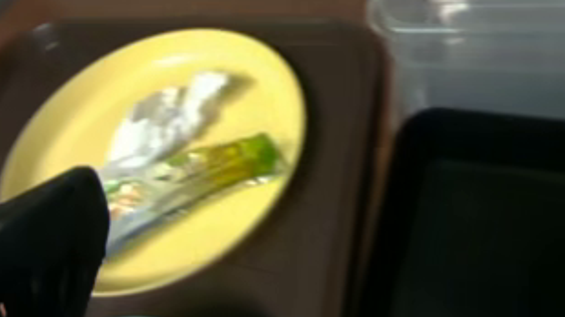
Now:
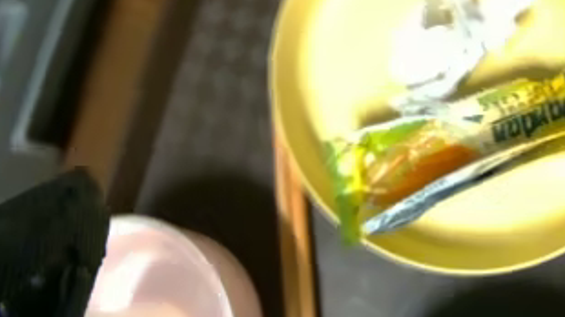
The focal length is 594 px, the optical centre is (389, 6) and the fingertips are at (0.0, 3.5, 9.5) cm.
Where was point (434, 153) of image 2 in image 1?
[129, 205]
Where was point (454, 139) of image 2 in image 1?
[146, 193]
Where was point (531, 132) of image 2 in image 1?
[204, 178]
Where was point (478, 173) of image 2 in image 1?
[162, 214]
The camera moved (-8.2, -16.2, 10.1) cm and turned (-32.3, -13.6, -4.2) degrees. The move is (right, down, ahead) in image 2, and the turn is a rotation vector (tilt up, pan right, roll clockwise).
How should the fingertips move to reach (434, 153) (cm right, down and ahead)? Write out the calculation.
Match in image 1: (129, 205)
Lens distortion: small
With the camera's turn undone = (129, 205) rotated by (32.3, 13.6, 4.2) degrees = (289, -156)
Shift in y = -156 - 153 = -309 px
Pixels from centre = -156 - 6 = -162 px
Depth = (focal length × move down - pixels from centre × move ahead) / shift = (594 × (-16.2) - (-162) × 10.1) / (-309) = (-9622.8 - (-1636.2)) / (-309) = -7986.6 / (-309) = 25.8 cm
Right of the camera = (x - centre x) × depth / focal length = (434 - 389) × 25.8 / 594 = 2.0 cm
Down from the camera = (y - centre y) × depth / focal length = (153 - 6) × 25.8 / 594 = 6.4 cm
From the fingertips = (right, down, depth) - fingertips = (2.0, 6.4, 25.8) - (0.0, 3.5, 9.5) = (2.0, 2.9, 16.3) cm
Between the fingers? no
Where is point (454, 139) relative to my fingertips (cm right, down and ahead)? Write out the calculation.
Match in image 1: (146, 193)
Lens distortion: small
With the camera's turn undone = (146, 193) rotated by (32.3, 13.6, 4.2) degrees = (303, -166)
Shift in y = -166 - 139 = -305 px
Pixels from centre = -166 - 6 = -172 px
Depth = (focal length × move down - pixels from centre × move ahead) / shift = (594 × (-16.2) - (-172) × 10.1) / (-305) = (-9622.8 - (-1737.2)) / (-305) = -7885.6 / (-305) = 25.9 cm
Right of the camera = (x - centre x) × depth / focal length = (454 - 389) × 25.9 / 594 = 2.8 cm
Down from the camera = (y - centre y) × depth / focal length = (139 - 6) × 25.9 / 594 = 5.8 cm
From the fingertips = (right, down, depth) - fingertips = (2.8, 5.8, 25.9) - (0.0, 3.5, 9.5) = (2.8, 2.3, 16.4) cm
Between the fingers? no
